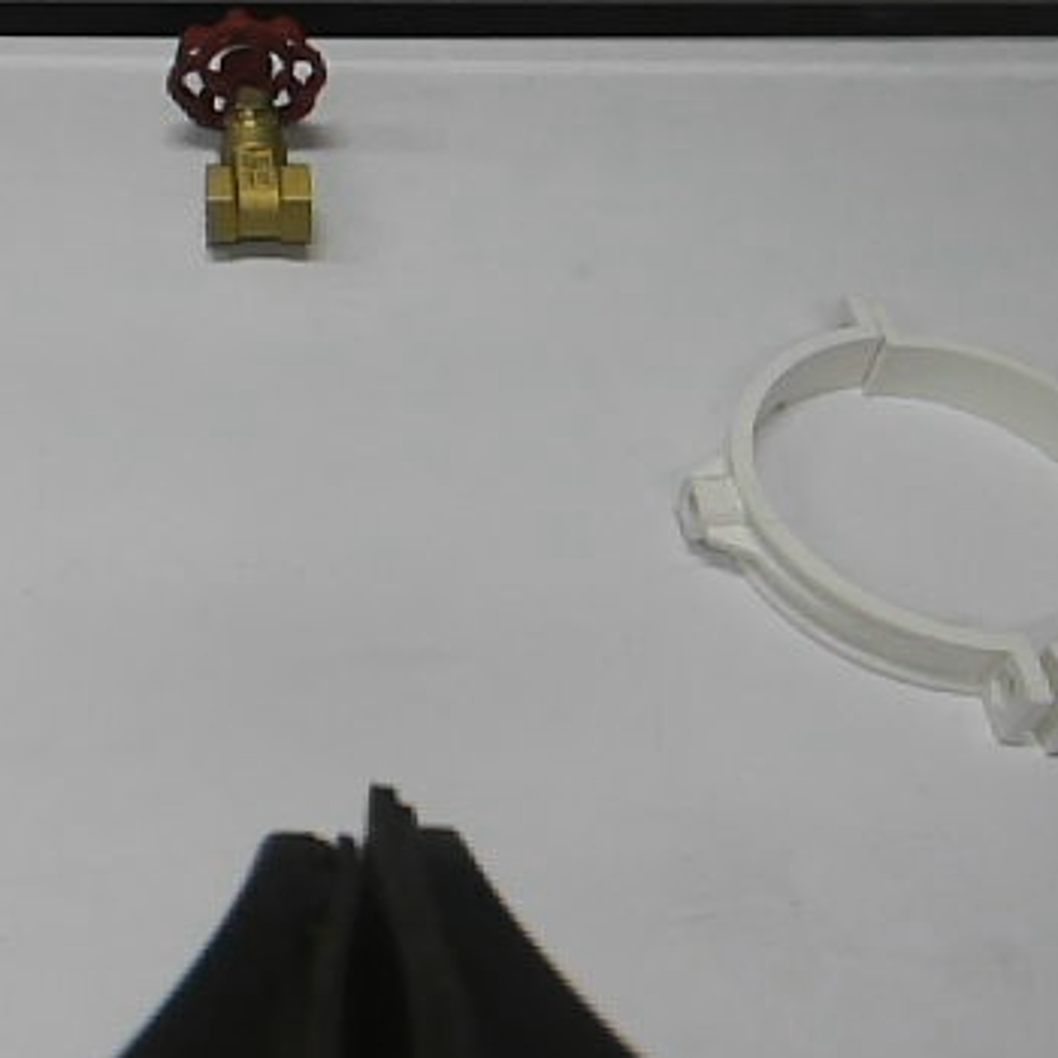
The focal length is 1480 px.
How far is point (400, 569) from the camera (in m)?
0.41
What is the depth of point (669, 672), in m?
0.39
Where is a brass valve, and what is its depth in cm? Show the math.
Position in the image: (249, 74)
Edge pixels: (247, 13), (247, 240)
Apparent size = 240 - 13 = 227 px
Physical size ≈ 7.3 cm
Depth = focal length * physical size / apparent size = 1480 * 7.3 / 227 = 47.6 cm
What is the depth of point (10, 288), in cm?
46.5
